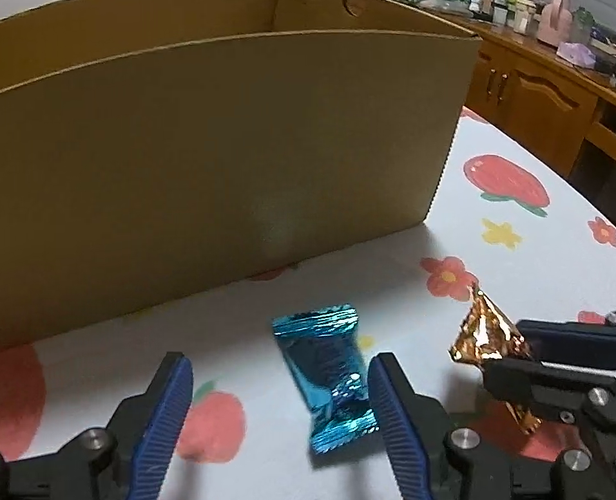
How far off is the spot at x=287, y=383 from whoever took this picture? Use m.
0.159
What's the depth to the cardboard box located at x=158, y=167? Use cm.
12.8
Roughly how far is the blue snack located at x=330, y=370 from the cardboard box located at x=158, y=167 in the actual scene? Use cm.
9.8
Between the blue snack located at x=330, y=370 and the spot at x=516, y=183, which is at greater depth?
spot at x=516, y=183
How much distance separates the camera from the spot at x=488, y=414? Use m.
0.153
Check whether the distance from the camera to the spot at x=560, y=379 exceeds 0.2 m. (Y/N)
N
